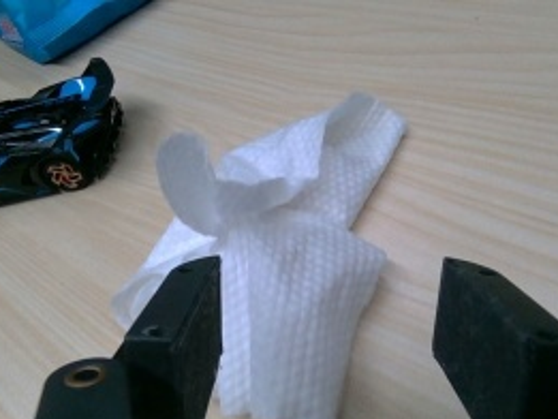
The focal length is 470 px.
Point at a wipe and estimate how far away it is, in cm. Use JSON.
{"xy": [266, 208], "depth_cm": 16.7}
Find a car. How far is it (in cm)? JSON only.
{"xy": [22, 150], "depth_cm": 23.5}
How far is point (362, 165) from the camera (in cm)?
19.2
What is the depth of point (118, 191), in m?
0.238
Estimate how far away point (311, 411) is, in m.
0.134
